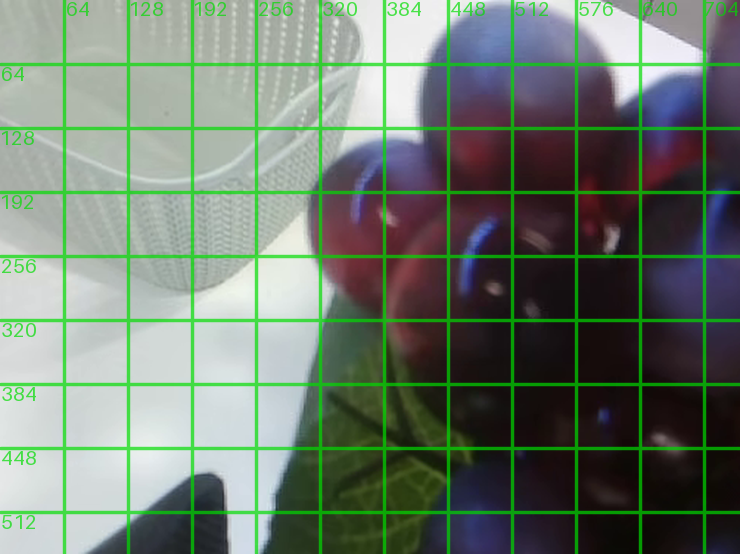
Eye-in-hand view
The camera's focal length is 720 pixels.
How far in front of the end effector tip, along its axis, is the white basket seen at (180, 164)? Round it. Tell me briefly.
Looks like 30 centimetres.

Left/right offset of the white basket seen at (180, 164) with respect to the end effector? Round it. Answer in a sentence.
I'd say 14 centimetres to the left.

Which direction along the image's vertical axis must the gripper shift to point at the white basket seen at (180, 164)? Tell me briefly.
Up, toward the white basket seen at (180, 164).

